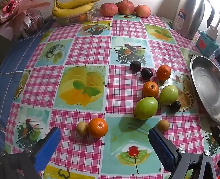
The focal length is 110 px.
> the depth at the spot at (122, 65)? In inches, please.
Somewhere near 10.3 inches.
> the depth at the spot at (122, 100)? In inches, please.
Somewhere near 8.7 inches.
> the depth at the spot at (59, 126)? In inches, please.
Somewhere near 7.7 inches.
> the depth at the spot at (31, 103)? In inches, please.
Somewhere near 8.6 inches.
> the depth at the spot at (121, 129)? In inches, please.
Somewhere near 7.6 inches.
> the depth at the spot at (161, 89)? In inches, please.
Somewhere near 9.1 inches.
